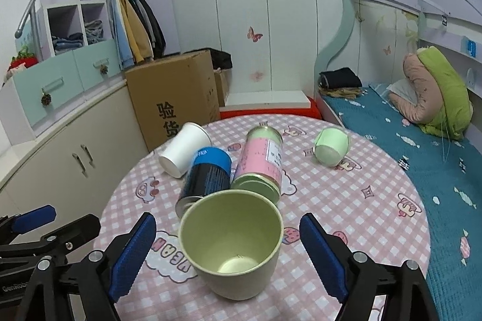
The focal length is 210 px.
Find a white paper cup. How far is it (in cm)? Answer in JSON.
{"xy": [175, 159], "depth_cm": 33.7}
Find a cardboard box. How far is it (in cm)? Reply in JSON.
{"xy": [222, 75], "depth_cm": 140.5}
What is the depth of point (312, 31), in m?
1.285
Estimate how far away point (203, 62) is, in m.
1.044
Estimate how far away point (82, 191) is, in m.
0.729
